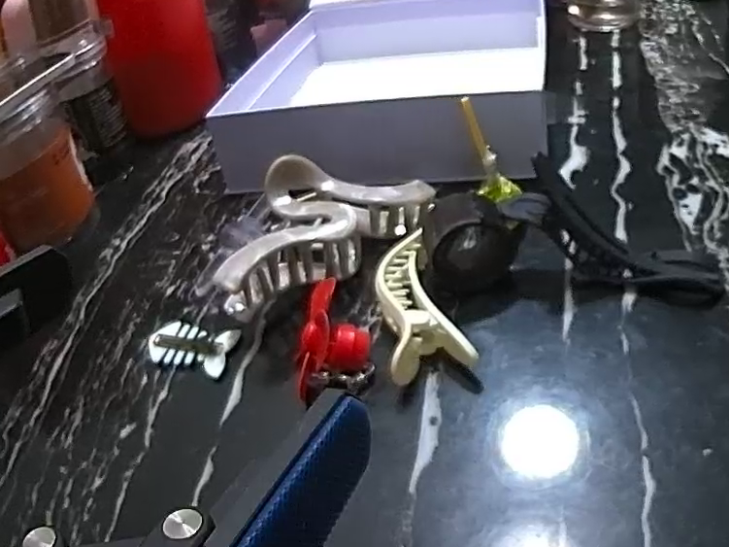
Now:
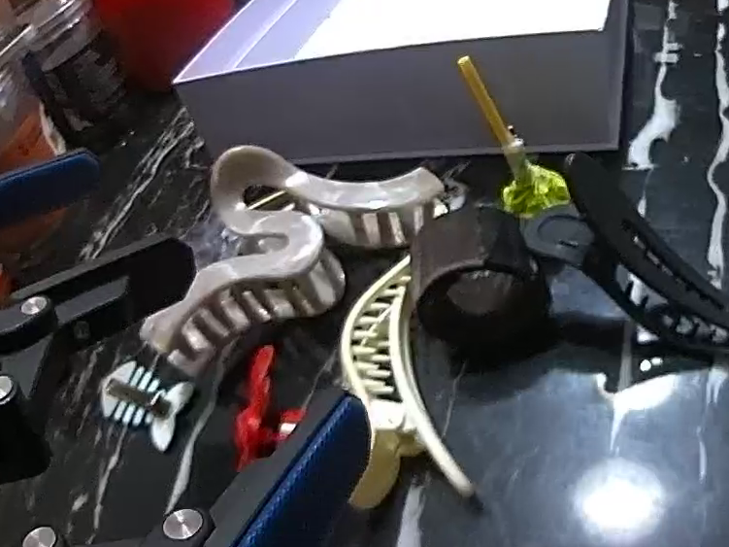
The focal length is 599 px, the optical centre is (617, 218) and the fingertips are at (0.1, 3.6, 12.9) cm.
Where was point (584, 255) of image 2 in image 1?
[542, 217]
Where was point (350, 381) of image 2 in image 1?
[388, 302]
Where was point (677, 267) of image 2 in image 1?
[600, 230]
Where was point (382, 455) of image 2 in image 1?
[410, 348]
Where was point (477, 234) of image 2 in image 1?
[473, 205]
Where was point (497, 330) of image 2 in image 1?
[476, 282]
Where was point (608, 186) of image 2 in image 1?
[556, 173]
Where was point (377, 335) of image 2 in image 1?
[401, 277]
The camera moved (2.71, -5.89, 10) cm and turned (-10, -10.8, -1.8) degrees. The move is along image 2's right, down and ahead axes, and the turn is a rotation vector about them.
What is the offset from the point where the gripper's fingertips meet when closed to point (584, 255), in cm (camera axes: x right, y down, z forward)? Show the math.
In image 1: (542, 217)
Lens distortion: small
Corrected for the turn = (542, 217) rotated by (10, 10.8, 1.8) degrees = (657, 111)
Disparity in y = 111 - 255 = -144 px
Pixels from centre = 111 - 218 = -107 px
Depth = (focal length * move down - pixels from centre * move ahead) / disparity = (599 * (-5.89) - (-107) * 10) / (-144) = (-3528.11 - (-1070)) / (-144) = -2458.11 / (-144) = 17.1 cm
Right of the camera = (x - centre x) * depth / focal length = (584 - 617) * 17.1 / 599 = -0.9 cm
Down from the camera = (y - centre y) * depth / focal length = (255 - 218) * 17.1 / 599 = 1.1 cm
Offset = (right, down, depth) - fingertips = (-0.9, 1.1, 17.1) - (0.1, 3.6, 12.9) = (-1.0, -2.5, 4.2) cm
Would closing now pinch that exact spot? no
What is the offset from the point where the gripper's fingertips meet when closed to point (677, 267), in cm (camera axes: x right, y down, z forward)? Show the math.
In image 1: (600, 230)
Lens distortion: small
Corrected for the turn = (600, 230) rotated by (10, 10.8, 1.8) degrees = (716, 125)
Disparity in y = 125 - 267 = -142 px
Pixels from centre = 125 - 218 = -93 px
Depth = (focal length * move down - pixels from centre * move ahead) / disparity = (599 * (-5.89) - (-93) * 10) / (-142) = (-3528.11 - (-930)) / (-142) = -2598.11 / (-142) = 18.3 cm
Right of the camera = (x - centre x) * depth / focal length = (677 - 617) * 18.3 / 599 = 1.8 cm
Down from the camera = (y - centre y) * depth / focal length = (267 - 218) * 18.3 / 599 = 1.5 cm
Offset = (right, down, depth) - fingertips = (1.8, 1.5, 18.3) - (0.1, 3.6, 12.9) = (1.7, -2.1, 5.4) cm
Would closing now pinch that exact spot? no
